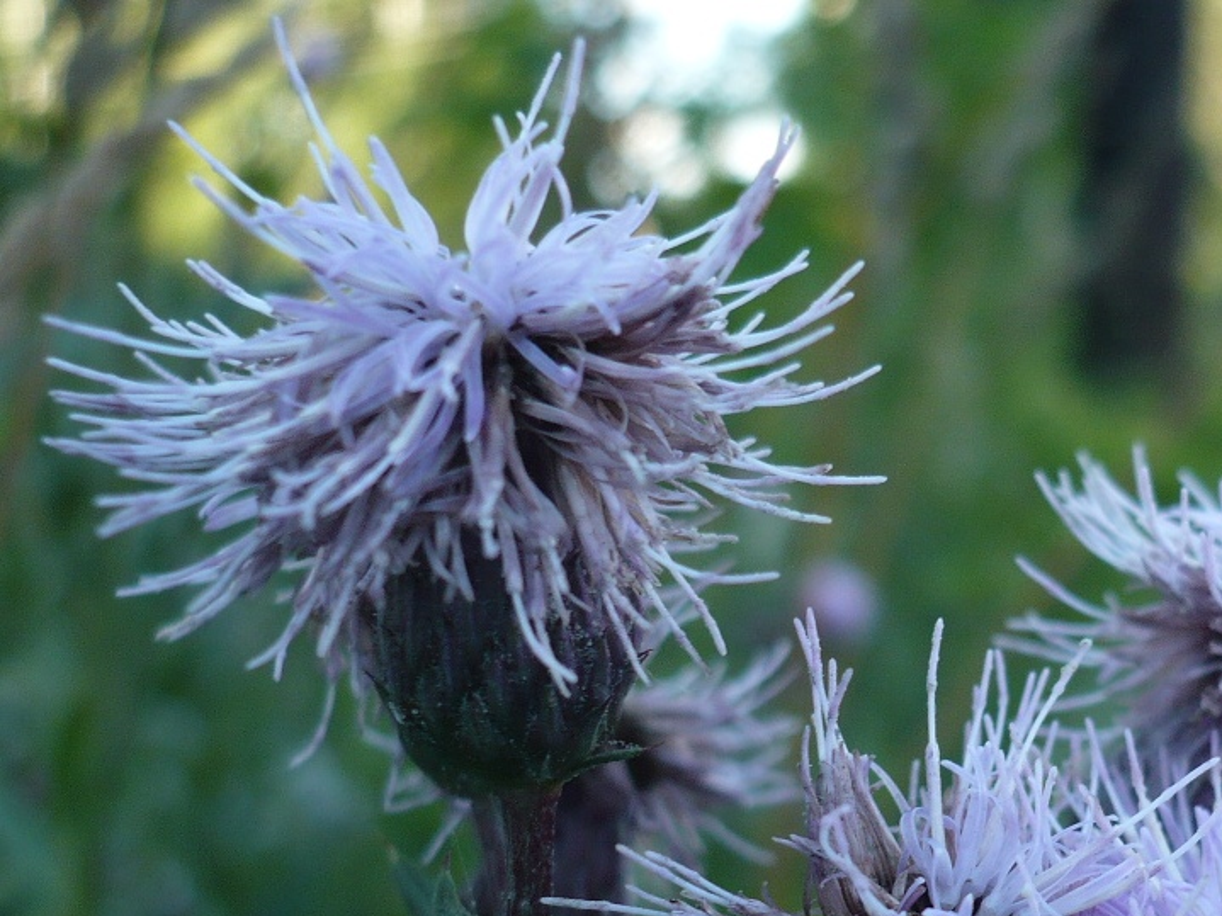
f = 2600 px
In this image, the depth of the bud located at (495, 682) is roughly 8 cm.
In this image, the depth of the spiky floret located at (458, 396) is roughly 8 cm.
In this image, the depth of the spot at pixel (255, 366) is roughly 8 cm.
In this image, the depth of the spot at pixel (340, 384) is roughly 8 cm.
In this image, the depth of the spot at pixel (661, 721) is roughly 10 cm.
